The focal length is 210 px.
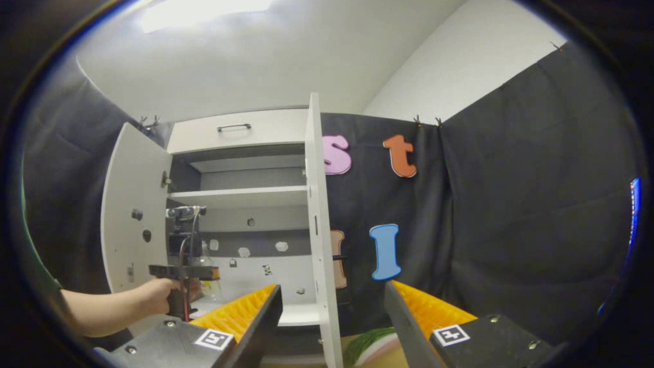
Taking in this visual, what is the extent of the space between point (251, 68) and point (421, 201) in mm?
1989

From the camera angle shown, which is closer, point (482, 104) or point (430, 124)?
point (482, 104)

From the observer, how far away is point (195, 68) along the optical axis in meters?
1.408

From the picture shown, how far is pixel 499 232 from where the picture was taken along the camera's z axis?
715mm

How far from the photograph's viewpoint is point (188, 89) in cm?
165.2

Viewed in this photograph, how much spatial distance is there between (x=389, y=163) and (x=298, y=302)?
898 mm

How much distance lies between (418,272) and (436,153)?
31.96 inches

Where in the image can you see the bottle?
[209,285]

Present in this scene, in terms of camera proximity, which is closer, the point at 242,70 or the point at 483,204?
the point at 483,204

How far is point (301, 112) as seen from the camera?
2.234 feet

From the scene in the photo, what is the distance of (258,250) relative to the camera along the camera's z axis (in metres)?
0.788

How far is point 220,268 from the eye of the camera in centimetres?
73.1

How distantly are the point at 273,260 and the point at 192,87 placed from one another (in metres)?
2.162

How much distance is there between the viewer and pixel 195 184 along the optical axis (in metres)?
0.740

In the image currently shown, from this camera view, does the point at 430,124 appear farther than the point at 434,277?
Yes

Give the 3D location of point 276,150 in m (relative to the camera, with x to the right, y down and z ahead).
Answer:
(-0.171, -0.132, 0.678)

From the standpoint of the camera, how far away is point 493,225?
29.84 inches

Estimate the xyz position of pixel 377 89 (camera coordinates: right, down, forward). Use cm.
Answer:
(60.8, -132.5, 224.7)
